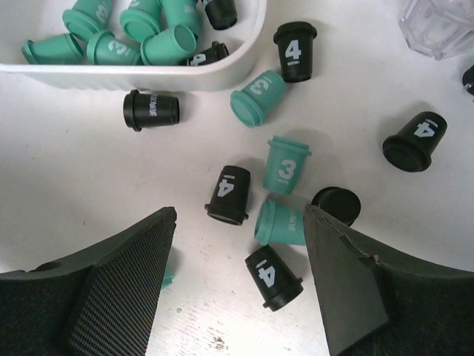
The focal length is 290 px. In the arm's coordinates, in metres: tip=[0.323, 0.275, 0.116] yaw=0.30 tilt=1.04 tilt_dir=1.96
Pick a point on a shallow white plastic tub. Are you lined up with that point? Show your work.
Shallow white plastic tub: pixel (25, 18)
Where the gripper would land, going straight down: (248, 219)
Error right in the picture ≈ -0.214 m
Error up in the picture ≈ 0.192 m
Picture right, in the arm's axes = (cos(yaw), sin(yaw)) = (cos(0.30), sin(0.30)) = (0.955, 0.296)
Picture up, in the arm's axes = (-sin(yaw), cos(yaw)) = (-0.296, 0.955)
Move = error right · picture right + error up · picture up = -0.214 · (0.955, 0.296) + 0.192 · (-0.296, 0.955) = (-0.261, 0.120) m
Goal = tip + move = (0.323, 0.275) + (-0.261, 0.120) = (0.062, 0.395) m
Length of the move = √((-0.261)² + 0.120²) = 0.287 m
Lined up (within 0.02 m)? 0.287 ≥ 0.02, so no
